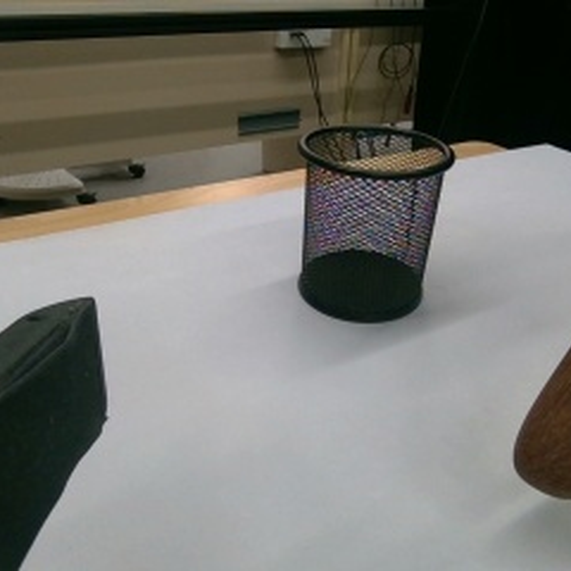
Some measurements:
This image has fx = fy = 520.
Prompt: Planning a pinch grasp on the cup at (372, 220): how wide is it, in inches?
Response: 3.0 in, roughly.

